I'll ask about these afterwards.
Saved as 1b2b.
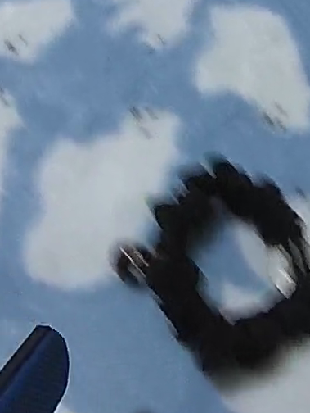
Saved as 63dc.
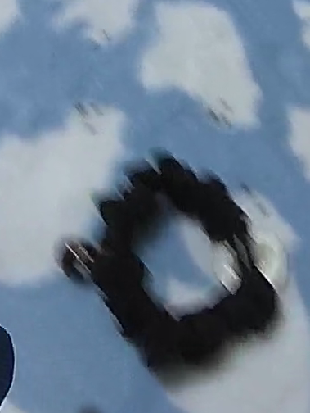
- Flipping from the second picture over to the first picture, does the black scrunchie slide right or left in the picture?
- Right
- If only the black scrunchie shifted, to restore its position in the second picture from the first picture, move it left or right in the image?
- Left
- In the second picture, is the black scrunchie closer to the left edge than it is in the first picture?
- Yes
